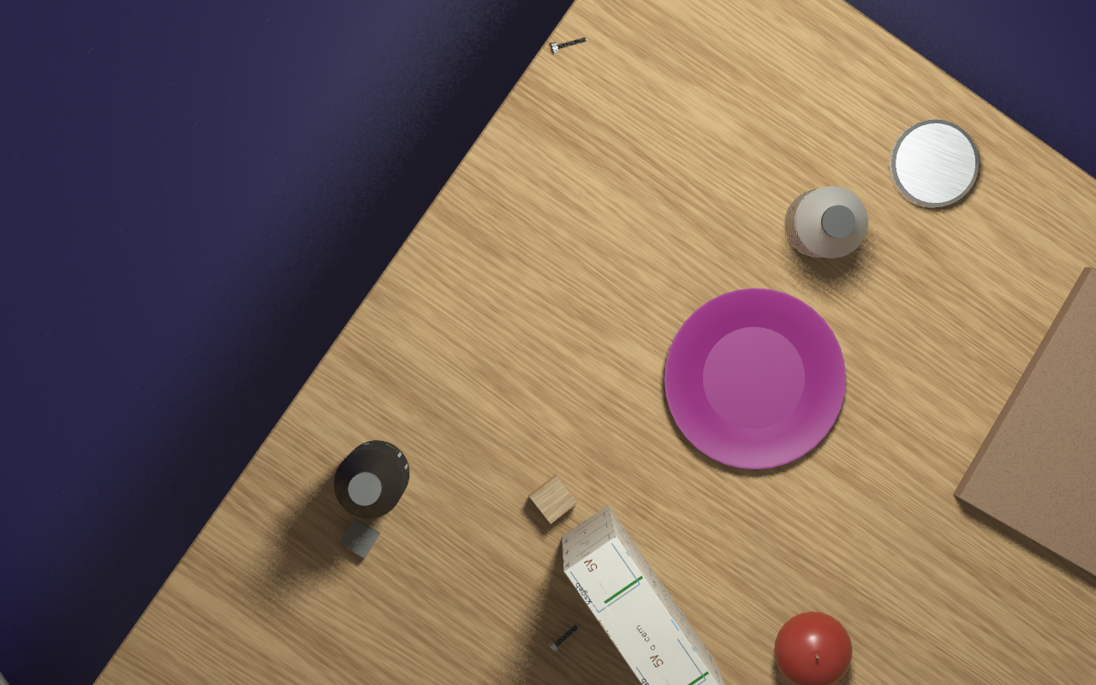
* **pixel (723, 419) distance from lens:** 276 centimetres.
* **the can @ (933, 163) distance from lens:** 272 centimetres.
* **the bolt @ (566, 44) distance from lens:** 274 centimetres.
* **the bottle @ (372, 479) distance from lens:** 258 centimetres.
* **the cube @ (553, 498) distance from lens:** 273 centimetres.
